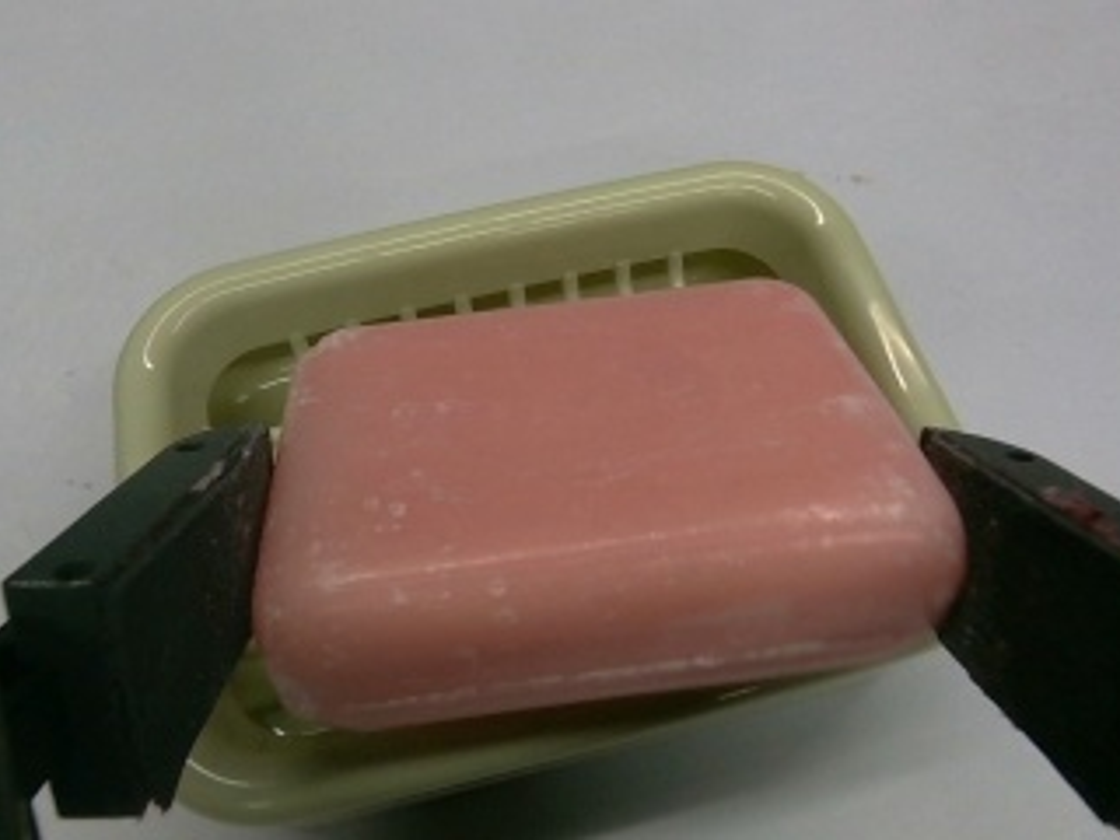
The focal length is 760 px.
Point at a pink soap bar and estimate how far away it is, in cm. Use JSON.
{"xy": [610, 505], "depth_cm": 7.7}
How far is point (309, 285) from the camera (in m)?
0.13
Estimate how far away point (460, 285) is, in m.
0.13
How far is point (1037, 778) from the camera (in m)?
0.12
